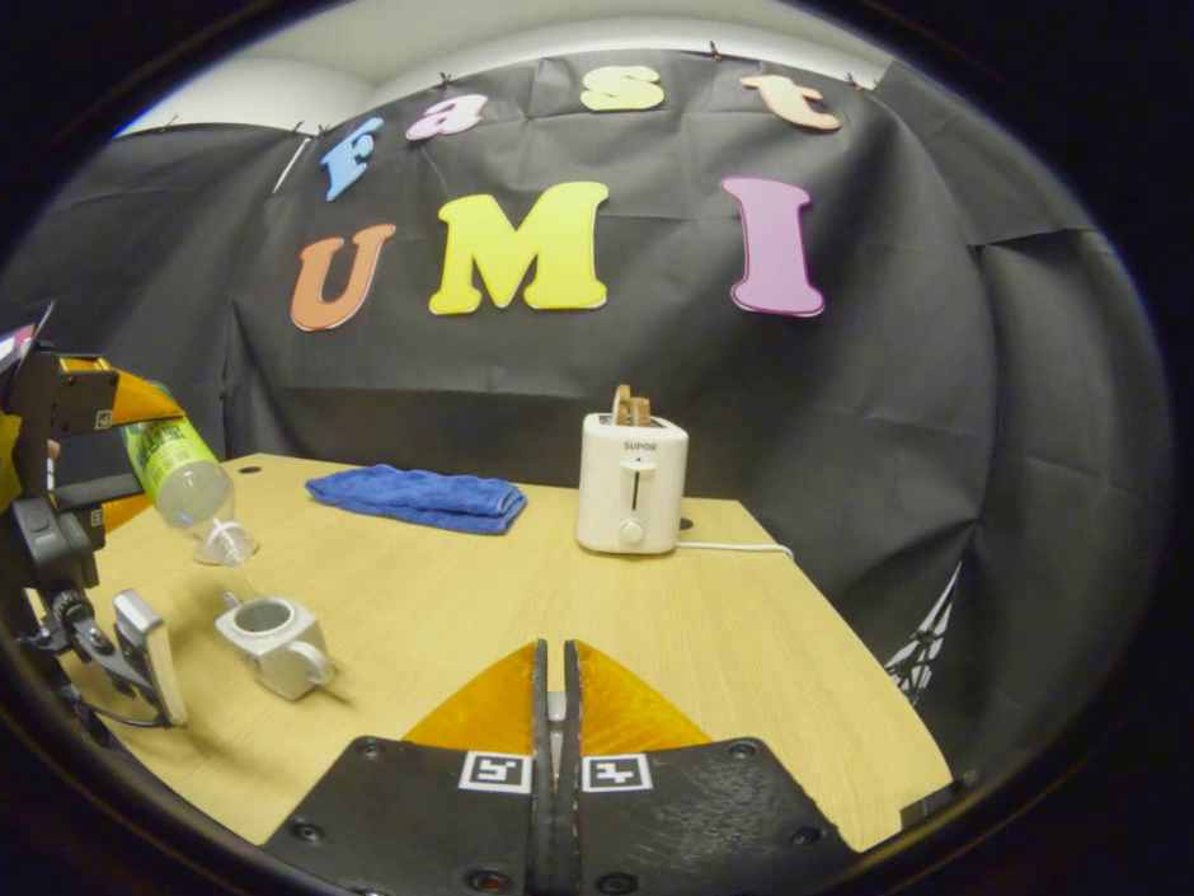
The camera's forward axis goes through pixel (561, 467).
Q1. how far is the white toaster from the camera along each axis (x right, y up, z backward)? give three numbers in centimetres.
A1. (8.1, 1.7, -45.3)

